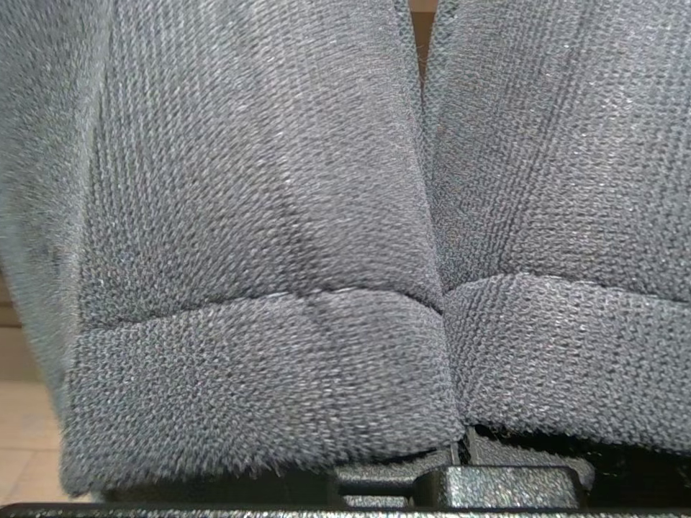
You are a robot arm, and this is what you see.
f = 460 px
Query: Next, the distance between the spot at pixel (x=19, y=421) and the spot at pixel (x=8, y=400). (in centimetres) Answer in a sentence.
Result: The vector from the spot at pixel (x=19, y=421) to the spot at pixel (x=8, y=400) has a length of 5.8 cm.
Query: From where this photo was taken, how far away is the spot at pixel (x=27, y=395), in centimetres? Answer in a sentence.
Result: The distance between the lens and the spot at pixel (x=27, y=395) is 89.6 cm.
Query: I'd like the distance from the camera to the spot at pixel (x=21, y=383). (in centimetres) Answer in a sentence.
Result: Measured from the camera, the spot at pixel (x=21, y=383) is 91.9 cm away.
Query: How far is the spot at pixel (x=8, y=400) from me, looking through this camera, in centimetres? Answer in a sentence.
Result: The distance between the lens and the spot at pixel (x=8, y=400) is 89.1 cm.
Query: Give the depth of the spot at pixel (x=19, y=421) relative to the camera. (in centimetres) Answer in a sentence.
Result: The spot at pixel (x=19, y=421) appears at a camera distance of 85.8 cm.
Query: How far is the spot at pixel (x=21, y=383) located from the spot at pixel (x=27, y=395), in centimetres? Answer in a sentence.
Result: Between the spot at pixel (x=21, y=383) and the spot at pixel (x=27, y=395), the distance is 3.8 cm.
